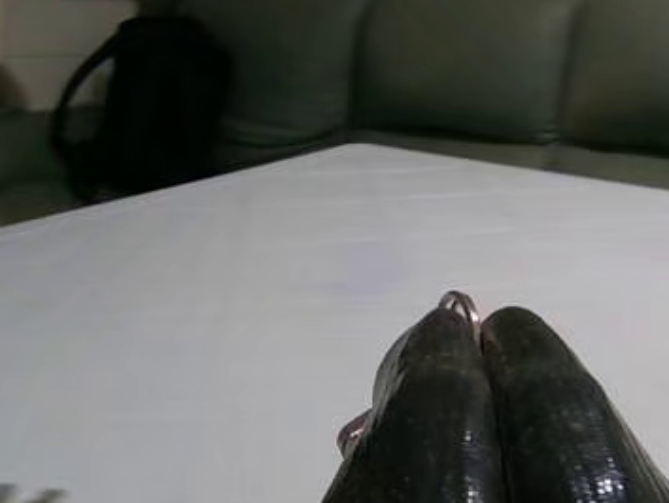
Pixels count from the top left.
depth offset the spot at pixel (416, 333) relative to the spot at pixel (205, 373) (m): -0.291
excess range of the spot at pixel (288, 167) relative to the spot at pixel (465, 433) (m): 0.818
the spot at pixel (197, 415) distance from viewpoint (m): 0.341
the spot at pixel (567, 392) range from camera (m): 0.069
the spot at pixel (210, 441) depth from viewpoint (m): 0.320
